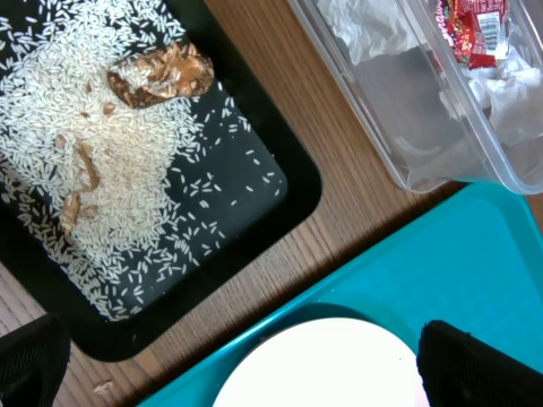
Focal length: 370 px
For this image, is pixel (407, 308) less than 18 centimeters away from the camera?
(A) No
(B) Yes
A
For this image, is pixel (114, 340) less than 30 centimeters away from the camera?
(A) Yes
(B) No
A
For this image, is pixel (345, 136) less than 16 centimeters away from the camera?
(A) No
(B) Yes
A
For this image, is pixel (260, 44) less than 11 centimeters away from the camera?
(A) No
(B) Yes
A
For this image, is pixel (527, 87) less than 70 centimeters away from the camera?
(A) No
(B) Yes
B
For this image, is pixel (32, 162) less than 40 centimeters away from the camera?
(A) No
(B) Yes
B
